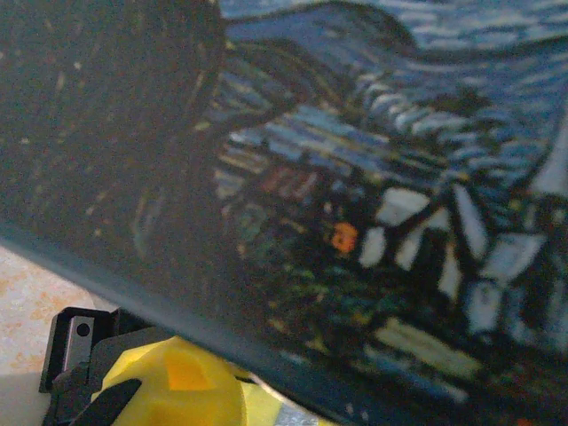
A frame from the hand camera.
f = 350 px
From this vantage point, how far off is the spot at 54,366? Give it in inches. It's roughly 5.8 in from the lens.
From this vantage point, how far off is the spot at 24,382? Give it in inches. About 5.4 in.
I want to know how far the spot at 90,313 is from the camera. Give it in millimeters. 163 mm from the camera.
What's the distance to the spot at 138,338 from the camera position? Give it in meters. It's roughly 0.129 m from the lens.
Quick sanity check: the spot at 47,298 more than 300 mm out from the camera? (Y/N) Y
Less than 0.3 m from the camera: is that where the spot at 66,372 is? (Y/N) Y
